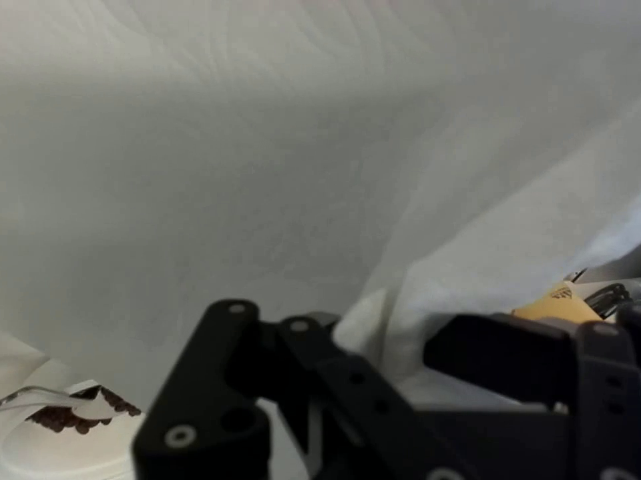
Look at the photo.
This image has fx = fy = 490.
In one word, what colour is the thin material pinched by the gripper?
White
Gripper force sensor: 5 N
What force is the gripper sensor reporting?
5 newtons
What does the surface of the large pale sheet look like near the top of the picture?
It has faint, wavy creases or embossed lines.
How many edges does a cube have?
A cube has twelve edges.
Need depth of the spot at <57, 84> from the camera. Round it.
I'd estimate 21cm.
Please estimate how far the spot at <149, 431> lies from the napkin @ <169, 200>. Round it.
Looks like 17cm.
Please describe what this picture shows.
A black gripper grasps a thin white sheet that fills most of the view, with a white container of dark reddish-brown bits at the lower left and a yellowish object at the right.
